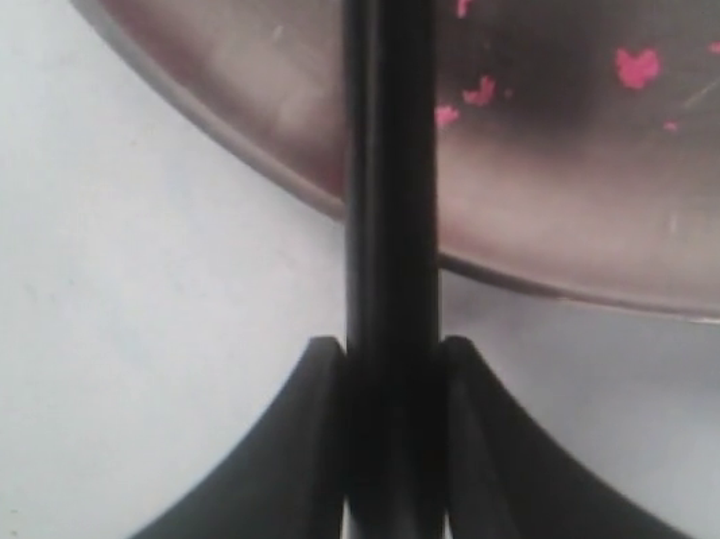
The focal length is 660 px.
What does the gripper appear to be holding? A long black object
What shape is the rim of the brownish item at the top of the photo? Its rim is curved, like part of a circle.
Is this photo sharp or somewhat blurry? Somewhat blurry
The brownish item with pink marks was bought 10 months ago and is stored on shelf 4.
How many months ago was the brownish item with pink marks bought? It was bought 10 months ago.
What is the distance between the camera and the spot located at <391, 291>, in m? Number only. 0.111
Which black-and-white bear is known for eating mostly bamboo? The giant panda is known for eating mostly bamboo.
